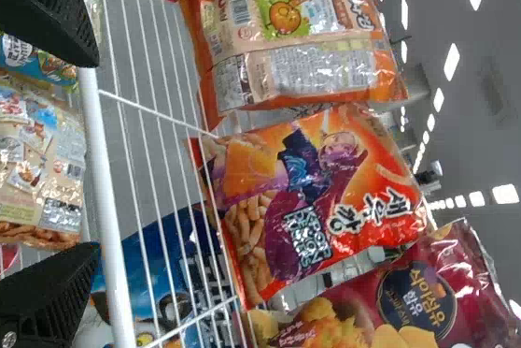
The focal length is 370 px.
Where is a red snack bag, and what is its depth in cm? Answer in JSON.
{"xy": [317, 188], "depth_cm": 35.4}
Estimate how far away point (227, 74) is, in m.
0.381
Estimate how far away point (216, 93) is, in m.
0.390
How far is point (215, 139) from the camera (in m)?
0.374
